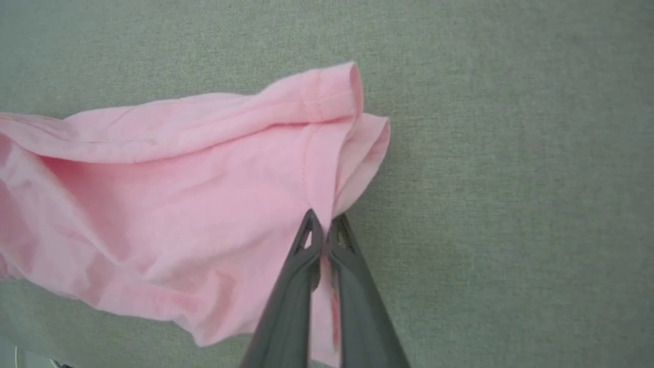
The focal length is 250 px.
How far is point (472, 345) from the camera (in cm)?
13.0
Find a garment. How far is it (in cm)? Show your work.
Pixel: (179, 204)
Edge pixels: (180, 99), (215, 341)
Apparent span = √((215 − 180)² + (341 − 99)²) = 245 px
Actual span ≈ 15.8 cm
Depth = focal length × actual span / apparent span = 250 × 15.8 / 245 = 16.1 cm
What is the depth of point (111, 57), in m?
0.207
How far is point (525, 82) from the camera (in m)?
0.144
